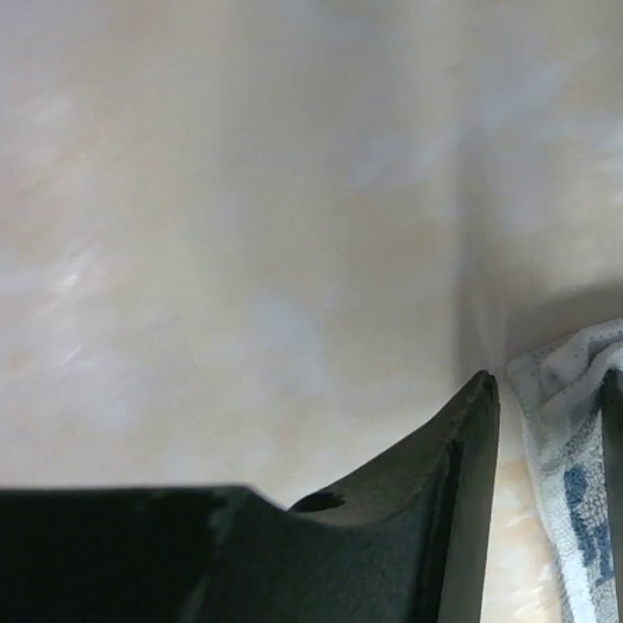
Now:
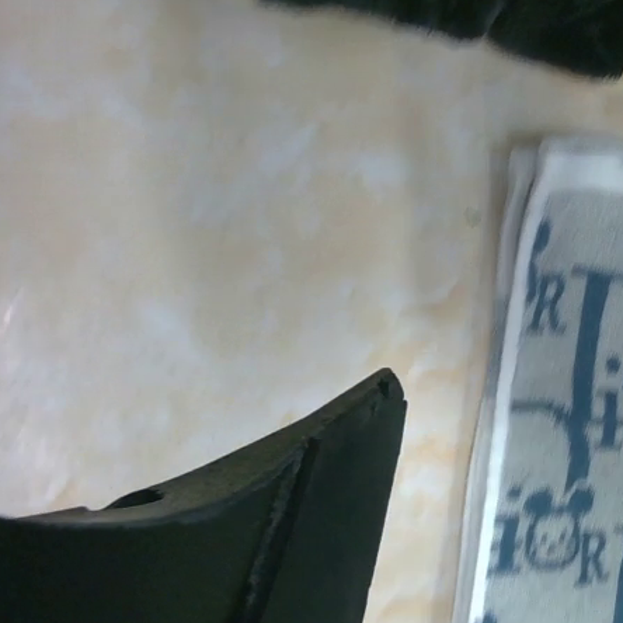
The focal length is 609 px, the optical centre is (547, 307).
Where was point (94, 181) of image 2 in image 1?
[224, 89]
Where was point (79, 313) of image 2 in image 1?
[171, 288]
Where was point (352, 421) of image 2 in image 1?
on the gripper
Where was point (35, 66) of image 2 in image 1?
out of view
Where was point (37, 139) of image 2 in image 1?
[144, 2]
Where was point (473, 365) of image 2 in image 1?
out of view
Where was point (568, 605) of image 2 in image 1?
out of view
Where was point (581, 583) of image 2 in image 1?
out of view
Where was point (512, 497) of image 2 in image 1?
out of view
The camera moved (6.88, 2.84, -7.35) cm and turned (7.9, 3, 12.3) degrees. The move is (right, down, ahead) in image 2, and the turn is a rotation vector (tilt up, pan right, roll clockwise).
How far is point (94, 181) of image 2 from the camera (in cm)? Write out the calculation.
Match in image 1: (224, 89)
Lens distortion: too large to triangulate
Depth ~ 18.7 cm
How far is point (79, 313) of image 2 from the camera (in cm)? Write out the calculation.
Match in image 1: (171, 288)
Lens distortion: too large to triangulate
Depth ~ 19.2 cm
